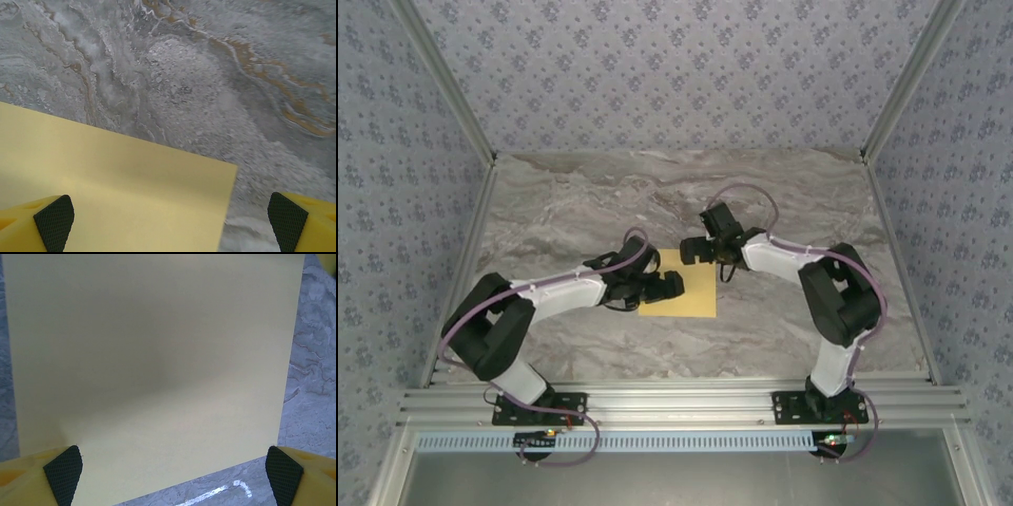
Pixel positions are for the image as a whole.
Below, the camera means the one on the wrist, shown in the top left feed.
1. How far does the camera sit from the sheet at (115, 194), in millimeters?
Depth: 137mm.
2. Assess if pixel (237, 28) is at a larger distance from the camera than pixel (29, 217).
yep
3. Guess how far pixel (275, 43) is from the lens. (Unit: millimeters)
Roughly 130mm.
